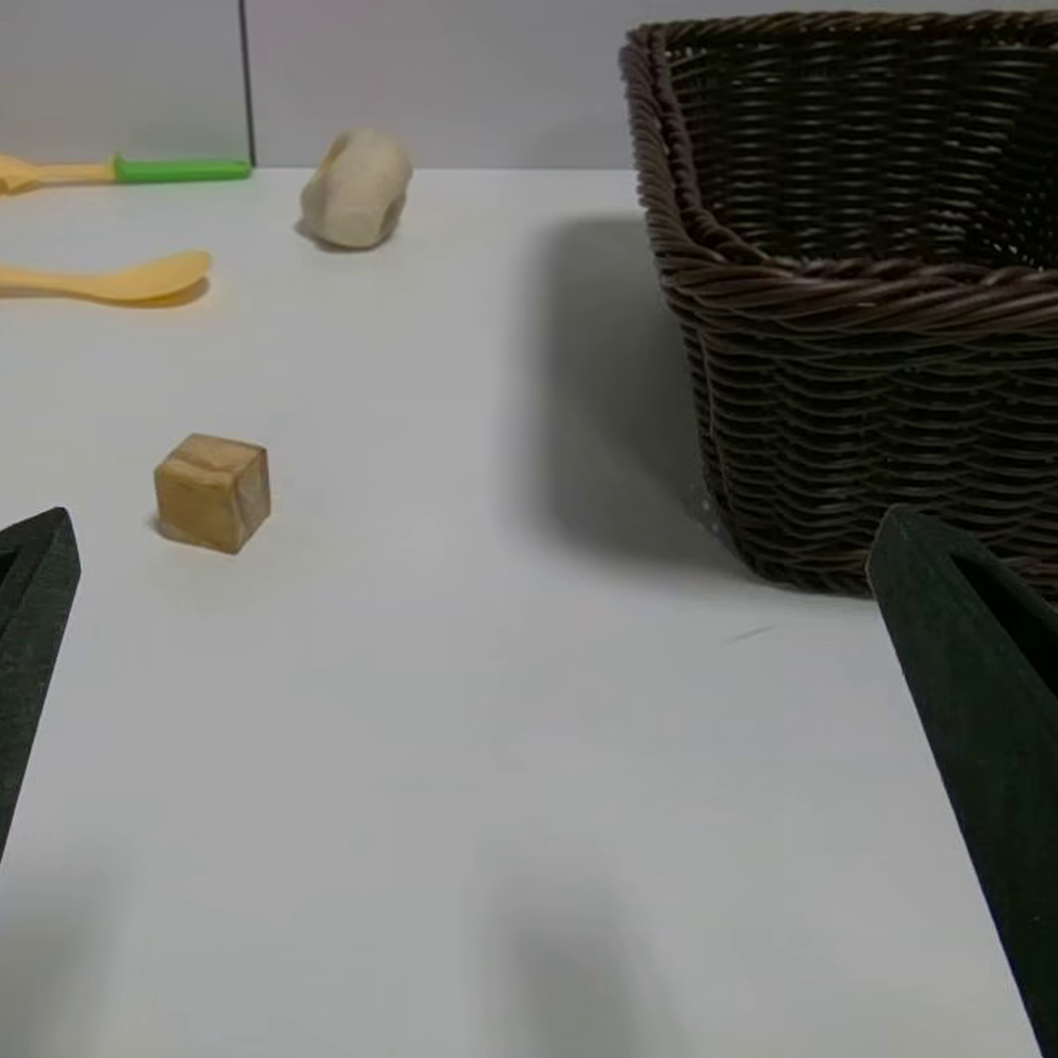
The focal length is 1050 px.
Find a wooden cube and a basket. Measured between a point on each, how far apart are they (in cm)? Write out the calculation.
Wooden cube: at (211, 472), depth ≈ 30.9 cm
Basket: at (1026, 243), depth ≈ 45.5 cm
Gap across the image ≈ 35.3 cm
Depth gap = 45.5 − 30.9 = 14.6 cm
Total distance = √(gap across the image² + depth gap²) = √(35.3² + 14.6²) = 38.2 cm
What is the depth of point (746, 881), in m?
0.231
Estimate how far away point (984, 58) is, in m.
0.439
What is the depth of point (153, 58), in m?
0.562
